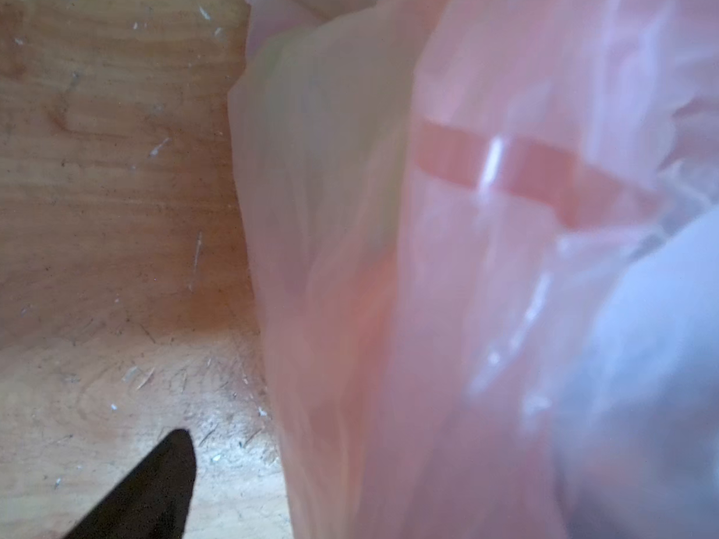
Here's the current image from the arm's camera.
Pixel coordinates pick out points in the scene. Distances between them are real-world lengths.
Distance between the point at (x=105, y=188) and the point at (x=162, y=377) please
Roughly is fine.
My estimate is 7 centimeters.
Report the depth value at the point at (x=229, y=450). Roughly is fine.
It's 17 centimeters away.
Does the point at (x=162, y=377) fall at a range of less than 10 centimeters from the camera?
no
